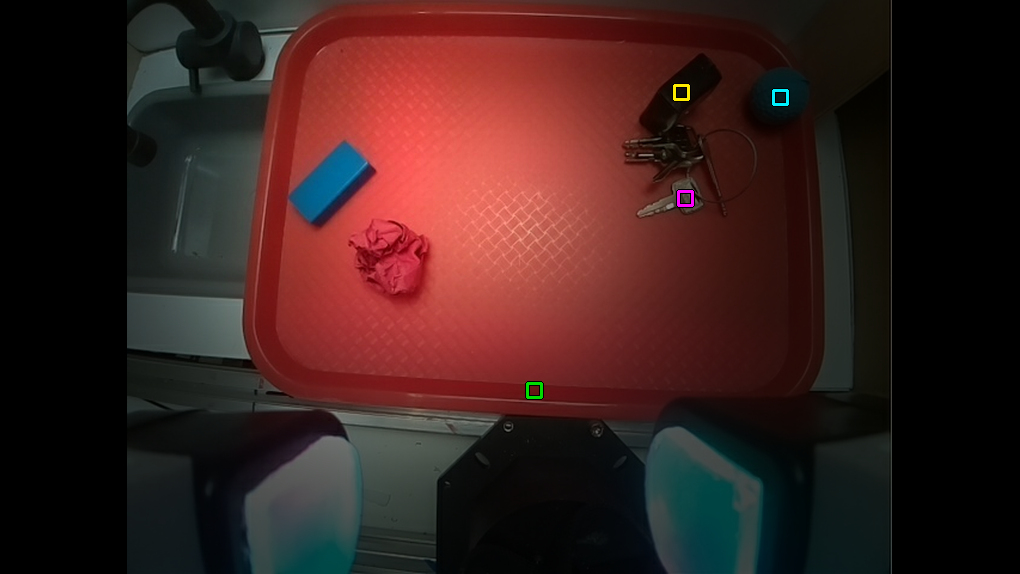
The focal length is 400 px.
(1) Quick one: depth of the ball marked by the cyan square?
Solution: 26.2 centimetres, roughly.
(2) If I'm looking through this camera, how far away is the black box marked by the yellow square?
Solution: The camera is 25.7 centimetres from the black box marked by the yellow square.
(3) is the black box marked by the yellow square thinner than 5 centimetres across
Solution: yes
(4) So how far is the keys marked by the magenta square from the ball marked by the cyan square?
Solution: ~9.8 centimetres
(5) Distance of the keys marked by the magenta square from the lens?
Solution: It's about 28.3 centimetres away.
